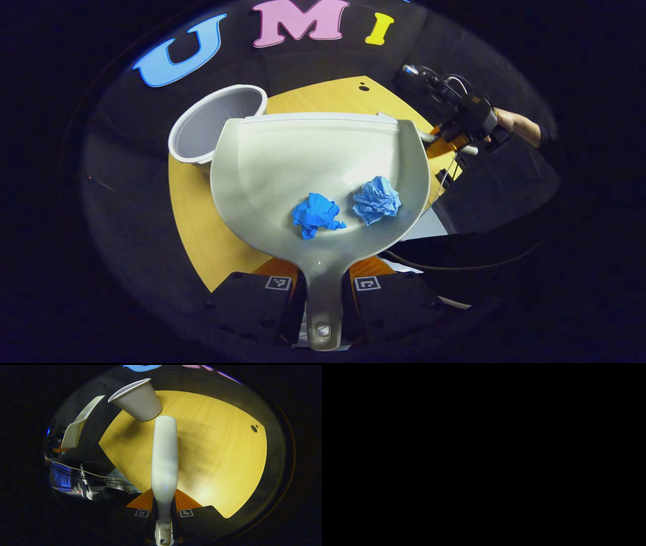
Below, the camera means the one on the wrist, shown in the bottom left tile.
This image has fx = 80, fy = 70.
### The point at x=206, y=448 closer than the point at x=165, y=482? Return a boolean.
False

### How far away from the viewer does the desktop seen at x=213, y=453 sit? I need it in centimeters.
25.8 cm

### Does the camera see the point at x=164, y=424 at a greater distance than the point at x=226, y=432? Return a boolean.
False

